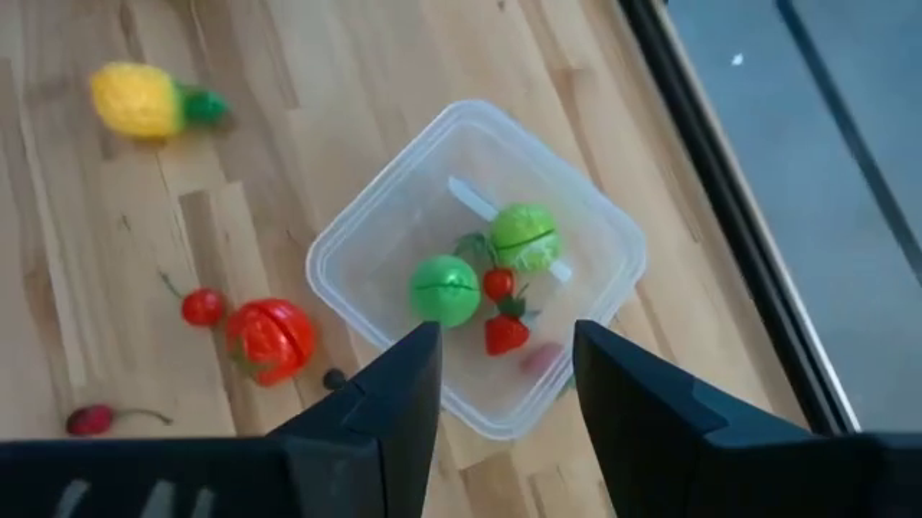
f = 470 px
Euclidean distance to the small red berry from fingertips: 22.5cm
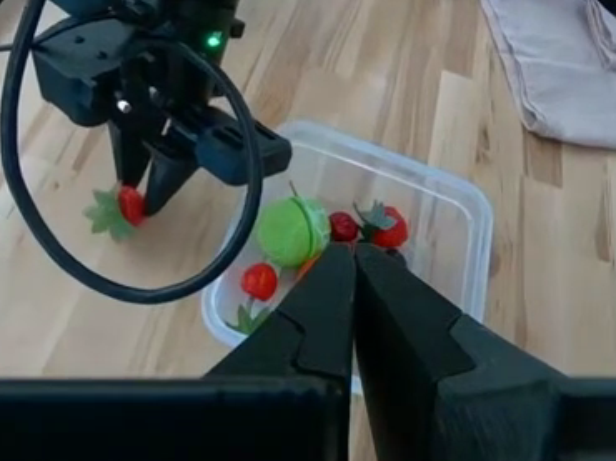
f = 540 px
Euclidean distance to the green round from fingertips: 28.1cm
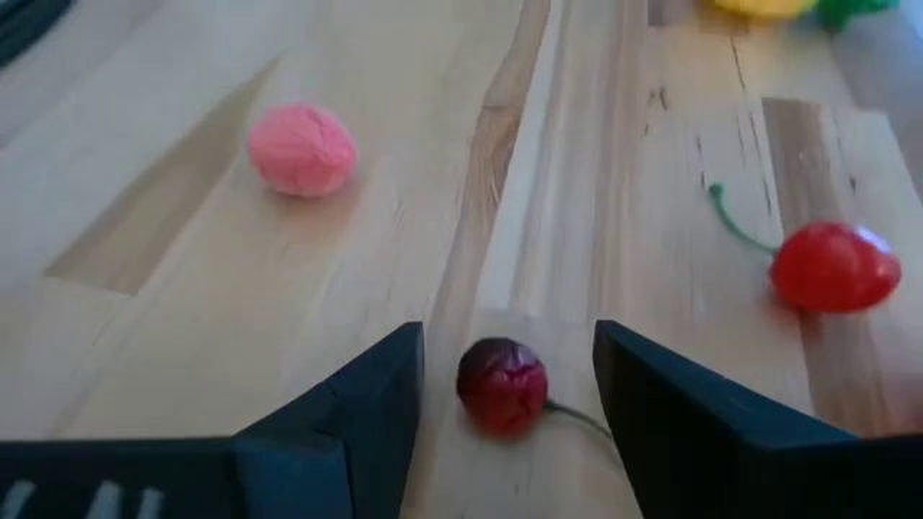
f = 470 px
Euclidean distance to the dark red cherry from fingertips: 1.2cm
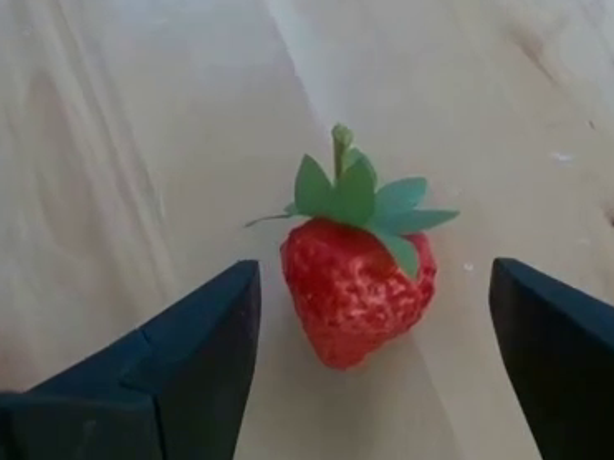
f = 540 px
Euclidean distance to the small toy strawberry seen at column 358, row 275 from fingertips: 1.1cm
